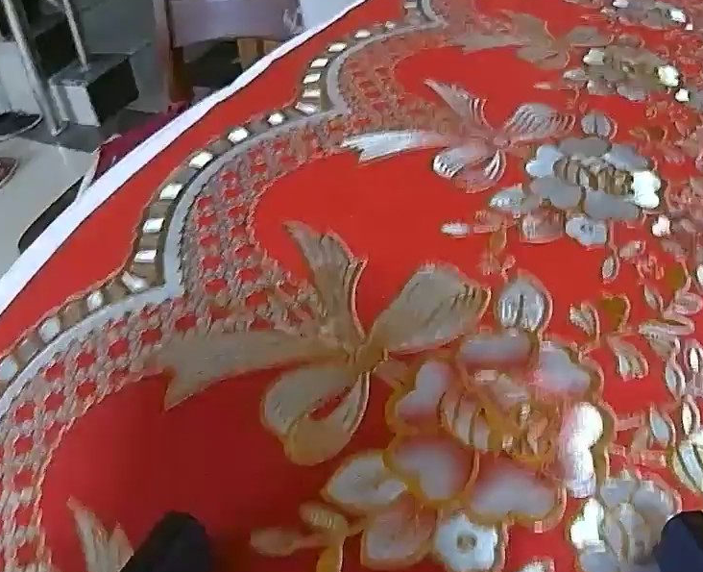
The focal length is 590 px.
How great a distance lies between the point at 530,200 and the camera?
0.181m

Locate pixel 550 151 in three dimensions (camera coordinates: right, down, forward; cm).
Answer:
(7.0, -4.9, 19.9)

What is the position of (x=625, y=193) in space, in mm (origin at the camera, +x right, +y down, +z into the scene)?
(90, -33, 180)

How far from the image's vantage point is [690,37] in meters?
0.277

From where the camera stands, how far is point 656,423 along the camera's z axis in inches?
4.81

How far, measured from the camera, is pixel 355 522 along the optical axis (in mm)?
116

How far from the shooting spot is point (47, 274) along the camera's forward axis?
0.605ft

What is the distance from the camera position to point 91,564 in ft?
0.375

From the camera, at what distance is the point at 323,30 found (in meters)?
0.302

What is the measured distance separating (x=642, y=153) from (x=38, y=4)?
2225 millimetres

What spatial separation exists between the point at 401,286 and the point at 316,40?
0.184m

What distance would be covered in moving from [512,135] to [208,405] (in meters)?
0.143

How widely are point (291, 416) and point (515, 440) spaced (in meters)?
0.052

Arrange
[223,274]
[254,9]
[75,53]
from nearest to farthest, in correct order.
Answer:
[223,274] → [254,9] → [75,53]

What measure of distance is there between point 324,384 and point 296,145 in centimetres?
10.6

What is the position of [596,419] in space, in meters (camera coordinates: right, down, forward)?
(0.056, 0.030, 0.125)

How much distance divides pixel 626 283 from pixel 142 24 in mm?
2305

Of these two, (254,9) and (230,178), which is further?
(254,9)

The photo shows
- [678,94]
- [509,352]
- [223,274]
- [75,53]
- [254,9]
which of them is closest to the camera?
[509,352]

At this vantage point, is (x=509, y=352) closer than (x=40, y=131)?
Yes

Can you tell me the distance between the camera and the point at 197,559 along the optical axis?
0.334 ft

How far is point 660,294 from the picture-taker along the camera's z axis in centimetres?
14.9

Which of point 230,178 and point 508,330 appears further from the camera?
point 230,178
